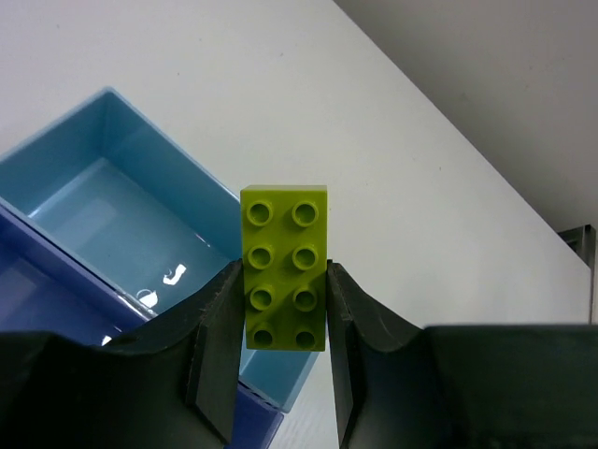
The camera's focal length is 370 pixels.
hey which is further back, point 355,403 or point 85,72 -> Point 85,72, by depth.
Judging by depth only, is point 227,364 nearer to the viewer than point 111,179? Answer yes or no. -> Yes.
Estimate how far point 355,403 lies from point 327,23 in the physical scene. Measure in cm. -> 41.3 centimeters
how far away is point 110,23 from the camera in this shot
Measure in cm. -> It's roughly 27.2 centimeters from the lens.
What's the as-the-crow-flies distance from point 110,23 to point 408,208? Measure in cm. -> It's about 29.9 centimeters.
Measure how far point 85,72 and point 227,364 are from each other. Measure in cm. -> It's about 24.1 centimeters.
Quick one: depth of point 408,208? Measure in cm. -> Roughly 36.6 centimeters from the viewpoint.
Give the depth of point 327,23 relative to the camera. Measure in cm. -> The depth is 39.7 centimeters.
